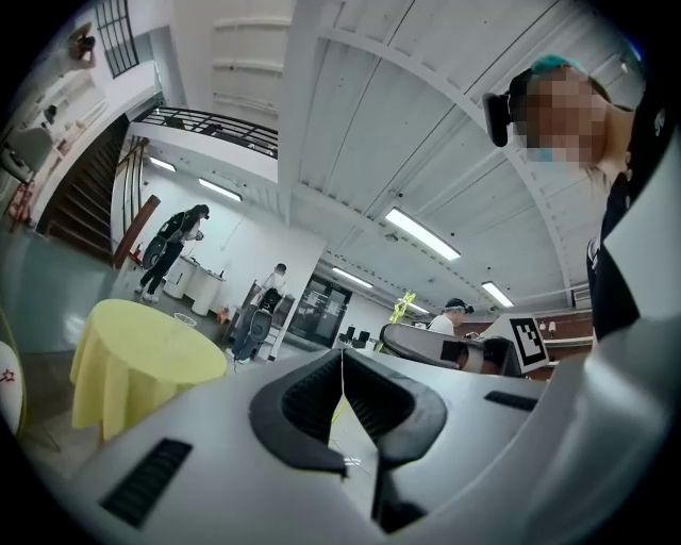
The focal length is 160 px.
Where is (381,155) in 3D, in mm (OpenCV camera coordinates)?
(463, -1260, 1508)

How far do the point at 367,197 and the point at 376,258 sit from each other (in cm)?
167.4

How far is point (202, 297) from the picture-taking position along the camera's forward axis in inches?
85.10

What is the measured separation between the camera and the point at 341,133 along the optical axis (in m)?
1.42

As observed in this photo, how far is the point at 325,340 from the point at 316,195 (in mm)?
4163

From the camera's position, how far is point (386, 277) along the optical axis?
4257 mm

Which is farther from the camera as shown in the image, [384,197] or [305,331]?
[305,331]

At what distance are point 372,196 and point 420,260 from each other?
145.5cm

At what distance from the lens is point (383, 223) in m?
2.49

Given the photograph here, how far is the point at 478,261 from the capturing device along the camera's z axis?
90.08 inches

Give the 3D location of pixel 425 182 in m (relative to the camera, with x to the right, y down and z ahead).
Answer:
(0.990, -1.018, 1.584)

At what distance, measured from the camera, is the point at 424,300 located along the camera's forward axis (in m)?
4.71

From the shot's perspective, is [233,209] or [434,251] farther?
[233,209]

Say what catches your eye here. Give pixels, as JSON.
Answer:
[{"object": "dark staircase", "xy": [92, 192]}, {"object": "black-railed balcony", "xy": [212, 126]}]

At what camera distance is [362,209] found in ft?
7.84

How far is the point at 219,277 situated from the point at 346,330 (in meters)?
3.73

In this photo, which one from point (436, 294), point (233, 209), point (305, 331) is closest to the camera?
point (233, 209)

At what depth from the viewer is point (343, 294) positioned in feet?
17.31
